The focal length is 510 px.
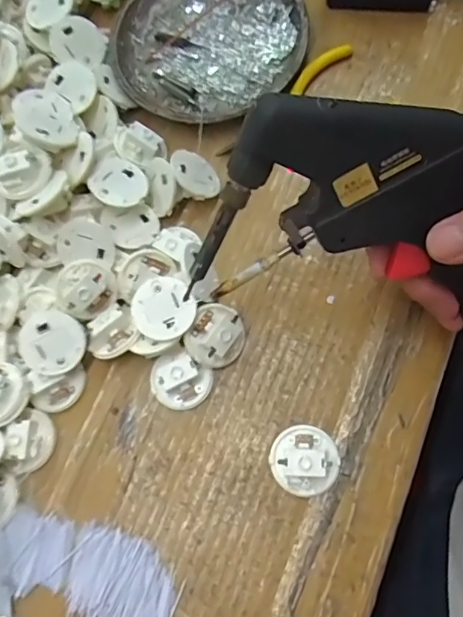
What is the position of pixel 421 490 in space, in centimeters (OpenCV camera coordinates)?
(17.8, 17.1, 48.3)

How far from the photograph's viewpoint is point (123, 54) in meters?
0.375

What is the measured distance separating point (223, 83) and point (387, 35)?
0.402 feet

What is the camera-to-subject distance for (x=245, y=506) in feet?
0.972

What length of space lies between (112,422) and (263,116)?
0.205 meters

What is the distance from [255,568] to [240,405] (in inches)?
3.56

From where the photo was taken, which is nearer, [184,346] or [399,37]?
[184,346]

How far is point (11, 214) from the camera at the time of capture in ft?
1.057

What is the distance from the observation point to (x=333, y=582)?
0.919 feet

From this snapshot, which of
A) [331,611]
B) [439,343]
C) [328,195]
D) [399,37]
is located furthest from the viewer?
[399,37]

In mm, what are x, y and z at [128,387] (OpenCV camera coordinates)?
(-66, 51, 324)

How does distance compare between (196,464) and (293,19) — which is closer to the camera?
(196,464)

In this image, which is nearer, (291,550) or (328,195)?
(328,195)

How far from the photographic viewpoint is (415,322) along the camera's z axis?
0.317 m

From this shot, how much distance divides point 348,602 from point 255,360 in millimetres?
141

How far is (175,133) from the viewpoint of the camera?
1.194ft

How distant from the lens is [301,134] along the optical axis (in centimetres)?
21.2

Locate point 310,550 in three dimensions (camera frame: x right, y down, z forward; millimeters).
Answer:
(44, 135, 286)

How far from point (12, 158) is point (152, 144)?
9.1 centimetres

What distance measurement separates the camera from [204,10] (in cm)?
39.0

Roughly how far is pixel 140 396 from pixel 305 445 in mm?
107

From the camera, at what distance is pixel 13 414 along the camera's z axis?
30.7 cm

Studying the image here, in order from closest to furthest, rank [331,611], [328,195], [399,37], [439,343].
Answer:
1. [328,195]
2. [331,611]
3. [439,343]
4. [399,37]
